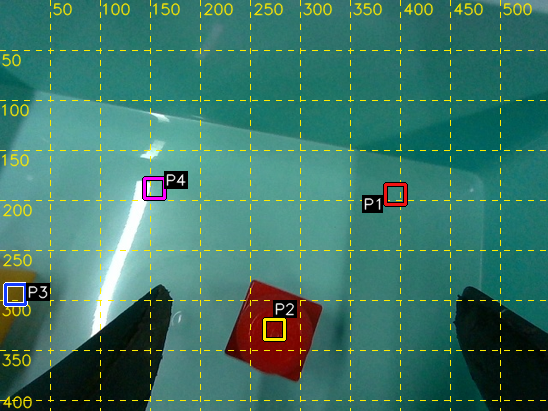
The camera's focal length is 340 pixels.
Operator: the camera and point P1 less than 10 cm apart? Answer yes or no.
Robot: no
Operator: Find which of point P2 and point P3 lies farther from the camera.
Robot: point P3
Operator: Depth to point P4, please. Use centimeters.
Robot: 19 cm
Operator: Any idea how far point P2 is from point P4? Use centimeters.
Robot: 11 cm
